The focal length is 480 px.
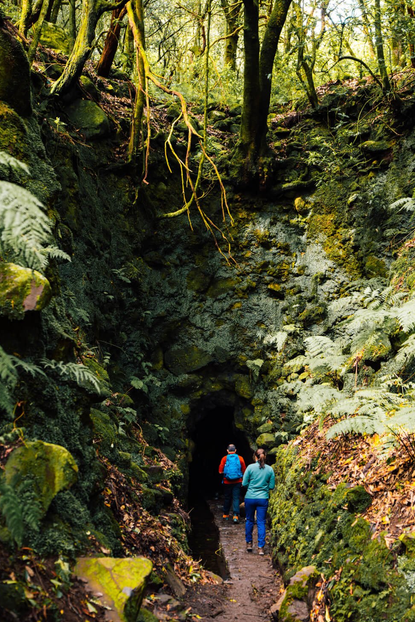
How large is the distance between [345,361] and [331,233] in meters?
3.72

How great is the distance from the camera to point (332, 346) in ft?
24.8

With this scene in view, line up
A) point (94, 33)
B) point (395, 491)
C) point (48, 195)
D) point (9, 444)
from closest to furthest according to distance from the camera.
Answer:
point (9, 444) → point (395, 491) → point (48, 195) → point (94, 33)

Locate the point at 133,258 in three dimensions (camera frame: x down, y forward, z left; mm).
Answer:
(-1028, 9710, 1473)

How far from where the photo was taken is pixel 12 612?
242 centimetres

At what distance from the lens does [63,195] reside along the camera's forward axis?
7.51 meters

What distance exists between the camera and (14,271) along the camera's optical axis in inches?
146

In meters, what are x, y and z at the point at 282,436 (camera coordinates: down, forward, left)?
(2.55, 9.54, -1.52)

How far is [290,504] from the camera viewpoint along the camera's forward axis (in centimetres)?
725

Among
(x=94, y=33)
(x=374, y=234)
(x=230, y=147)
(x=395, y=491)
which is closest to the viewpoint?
(x=395, y=491)

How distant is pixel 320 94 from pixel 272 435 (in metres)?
8.22

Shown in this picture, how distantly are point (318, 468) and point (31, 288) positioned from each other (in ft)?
15.0

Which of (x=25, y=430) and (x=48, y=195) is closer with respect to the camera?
(x=25, y=430)

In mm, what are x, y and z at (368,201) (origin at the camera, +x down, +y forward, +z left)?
(-2230, 9848, -3297)

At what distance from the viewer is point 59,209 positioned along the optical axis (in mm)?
7399

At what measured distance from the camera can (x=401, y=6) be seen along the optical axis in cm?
1078

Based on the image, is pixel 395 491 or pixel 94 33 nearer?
pixel 395 491

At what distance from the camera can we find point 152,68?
13.0 metres

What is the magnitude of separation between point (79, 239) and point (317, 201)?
209 inches

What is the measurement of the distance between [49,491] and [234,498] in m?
7.75

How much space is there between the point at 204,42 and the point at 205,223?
3.33 metres

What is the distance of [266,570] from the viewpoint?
6.98 meters

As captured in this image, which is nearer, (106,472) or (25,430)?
(25,430)
